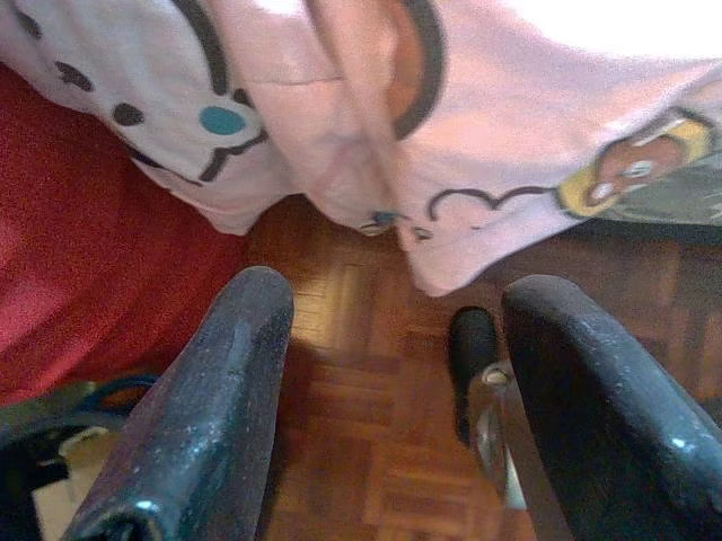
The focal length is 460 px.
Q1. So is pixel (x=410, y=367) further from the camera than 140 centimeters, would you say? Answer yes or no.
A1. No

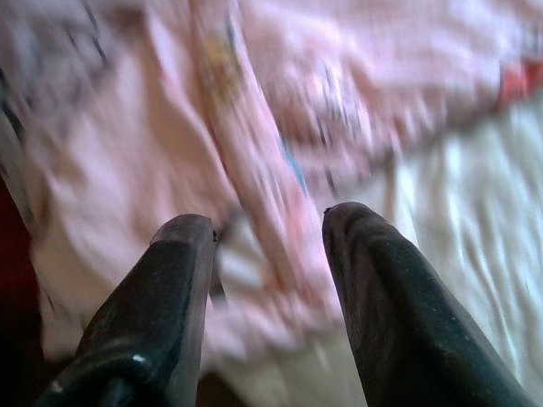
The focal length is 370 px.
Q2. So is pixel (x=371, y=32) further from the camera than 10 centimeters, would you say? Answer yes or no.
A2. Yes

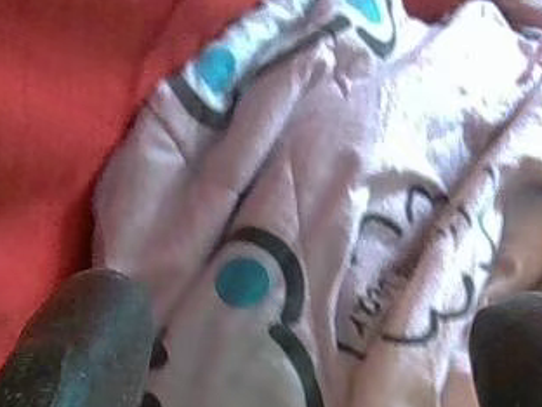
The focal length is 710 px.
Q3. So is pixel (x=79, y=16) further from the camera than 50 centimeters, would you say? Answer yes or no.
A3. No

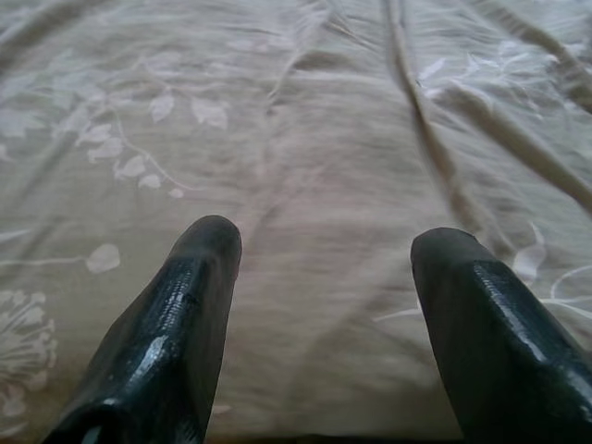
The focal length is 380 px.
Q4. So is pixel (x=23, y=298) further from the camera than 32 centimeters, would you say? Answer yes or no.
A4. No

